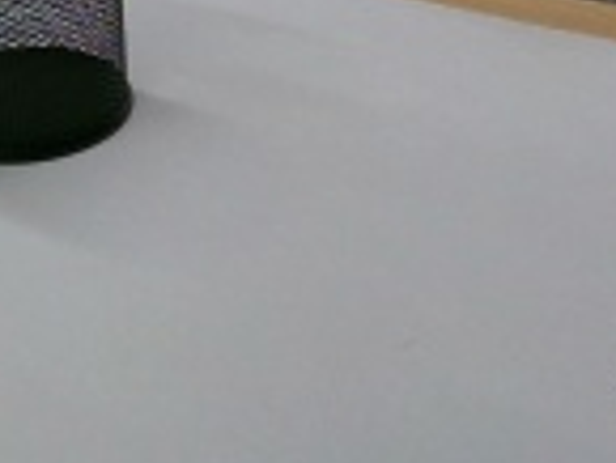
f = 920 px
What distance is the point at [129, 70] from the camera at?
369 mm
Looking at this photo, would you say the point at [490, 363] is nearer to the camera than the point at [414, 193]? Return a boolean.
True
If you measured from the camera, would the point at [465, 329] or the point at [418, 78] be closer?
The point at [465, 329]
From where this photo was taken, how far away is the point at [210, 295]?
260 mm
In this picture, how far from the camera is the point at [584, 401]?
239 mm
